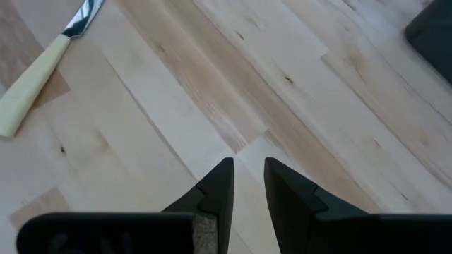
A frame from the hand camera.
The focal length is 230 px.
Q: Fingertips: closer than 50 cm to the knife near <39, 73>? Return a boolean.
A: True
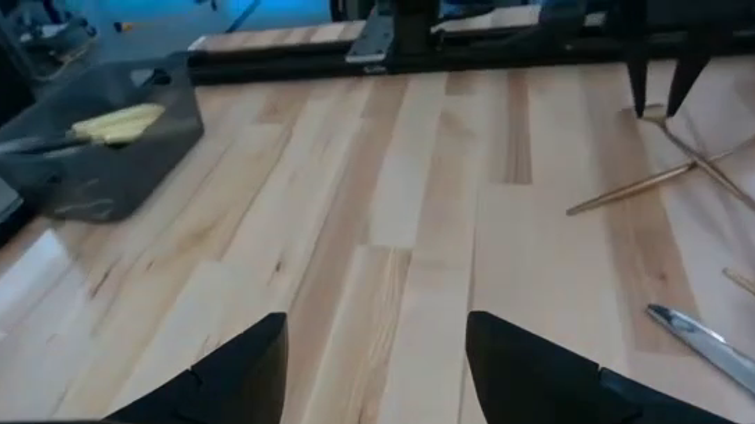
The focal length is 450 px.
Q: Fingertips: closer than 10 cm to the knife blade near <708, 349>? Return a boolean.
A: False
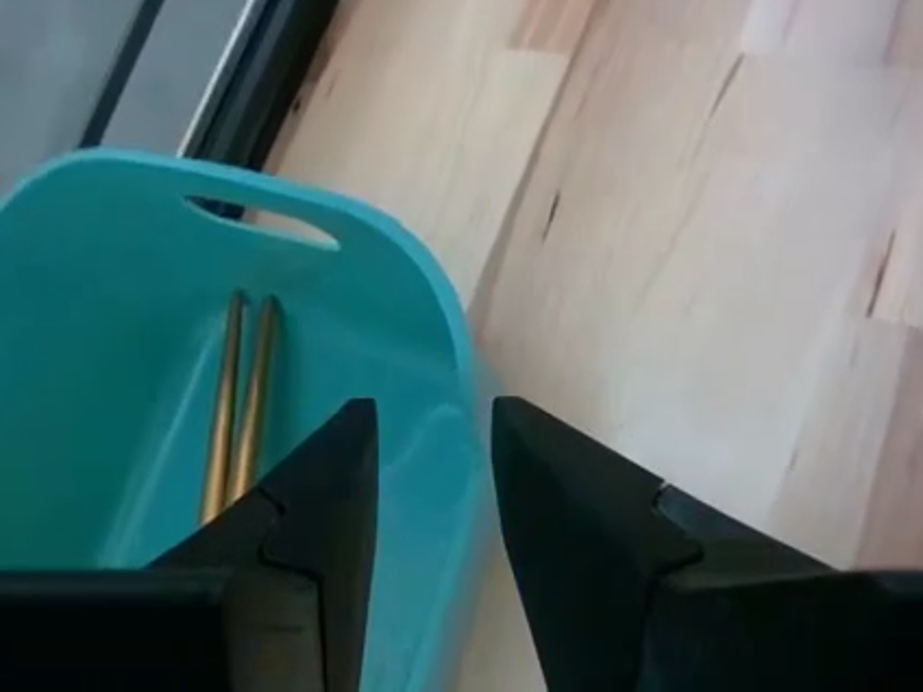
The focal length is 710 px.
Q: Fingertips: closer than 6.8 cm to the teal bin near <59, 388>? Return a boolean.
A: False
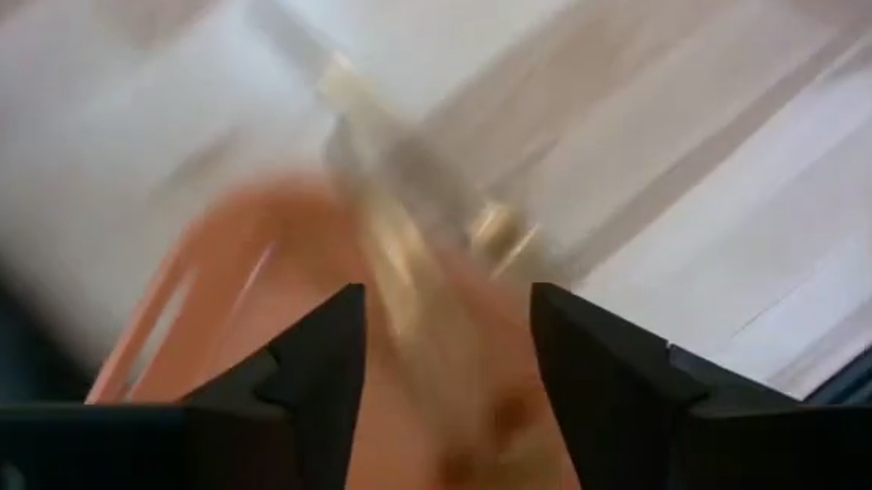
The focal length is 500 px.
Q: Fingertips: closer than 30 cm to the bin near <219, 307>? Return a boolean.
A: True
